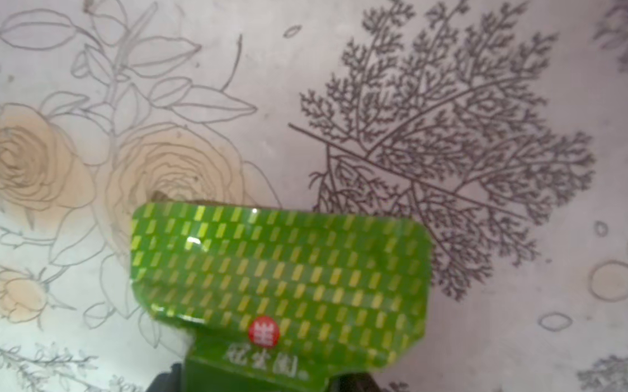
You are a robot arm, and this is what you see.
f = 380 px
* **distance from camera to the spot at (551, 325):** 10 cm
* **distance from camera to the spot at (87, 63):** 8 cm
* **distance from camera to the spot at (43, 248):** 9 cm
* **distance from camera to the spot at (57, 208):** 9 cm
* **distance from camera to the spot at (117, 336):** 10 cm
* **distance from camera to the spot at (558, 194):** 9 cm
